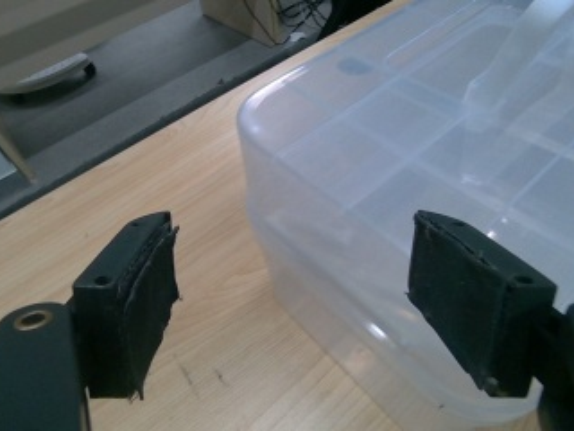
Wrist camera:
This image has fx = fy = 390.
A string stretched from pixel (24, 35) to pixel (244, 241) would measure 118.8 cm.
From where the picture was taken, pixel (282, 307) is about 32.2 cm away.
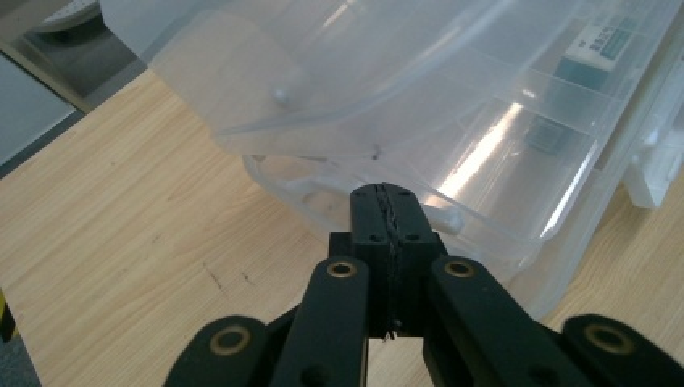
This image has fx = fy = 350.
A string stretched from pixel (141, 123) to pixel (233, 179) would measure 14.7 cm.
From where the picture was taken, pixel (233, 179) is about 32.9 cm away.
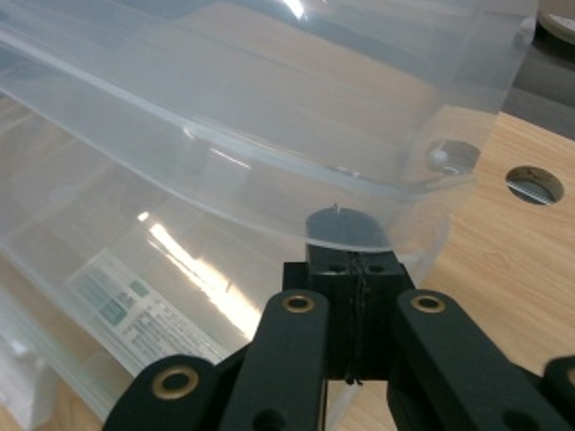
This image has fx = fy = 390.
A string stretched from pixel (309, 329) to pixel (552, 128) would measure 151.6 cm.
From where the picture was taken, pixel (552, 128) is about 125.9 cm away.
